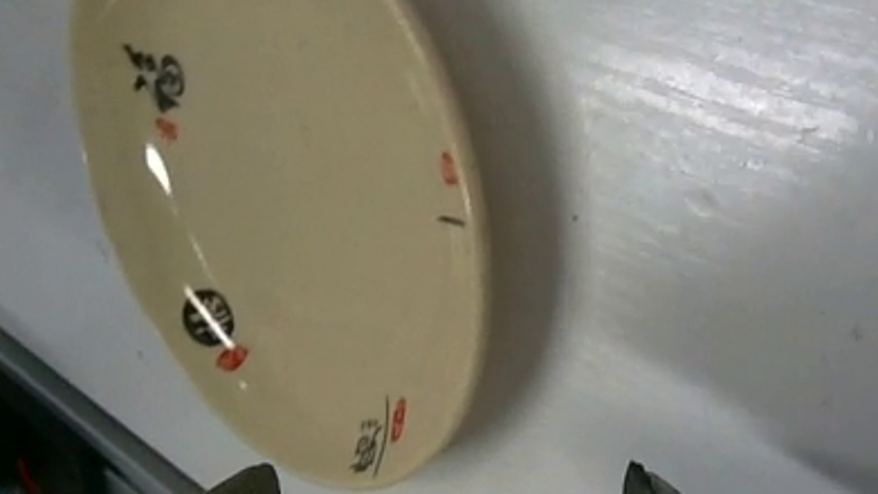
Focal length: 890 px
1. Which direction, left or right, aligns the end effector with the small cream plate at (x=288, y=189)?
left
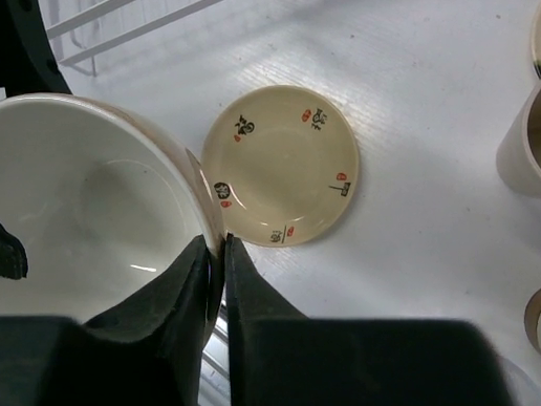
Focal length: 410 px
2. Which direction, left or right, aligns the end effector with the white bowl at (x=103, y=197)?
left
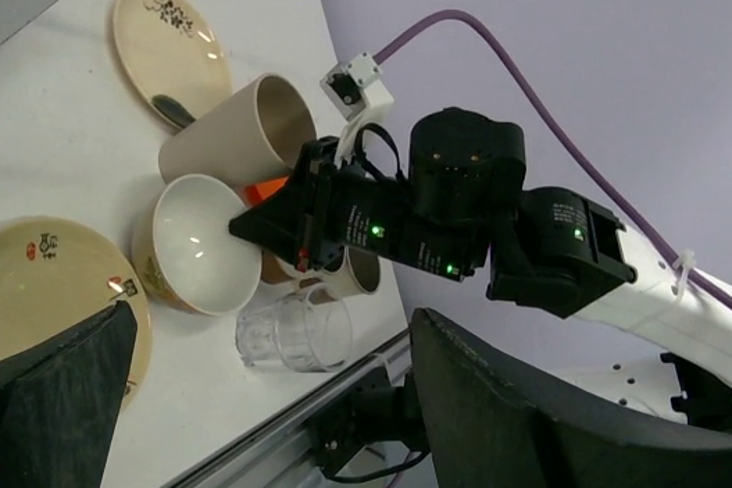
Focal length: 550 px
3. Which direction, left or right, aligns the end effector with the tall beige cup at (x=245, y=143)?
left
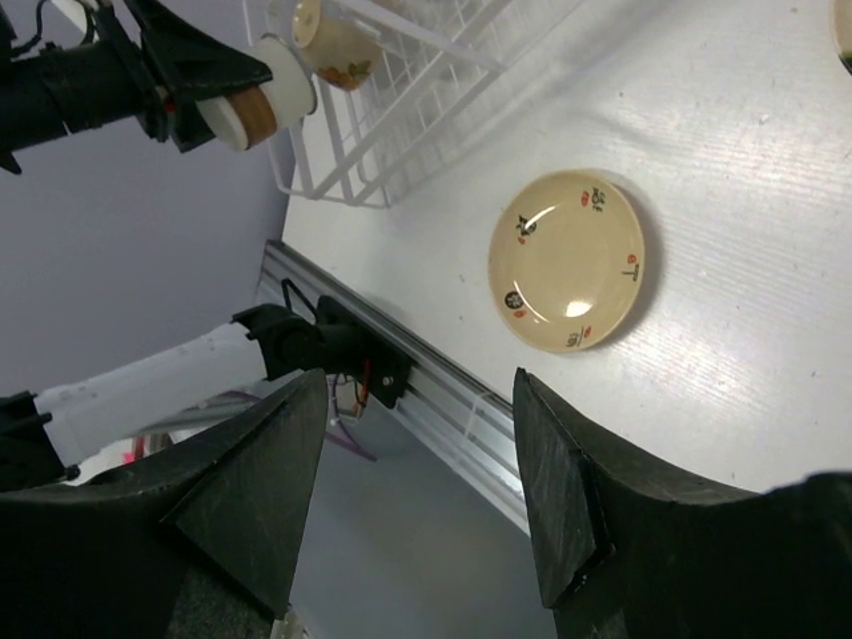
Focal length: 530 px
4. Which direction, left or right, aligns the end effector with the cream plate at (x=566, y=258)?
right
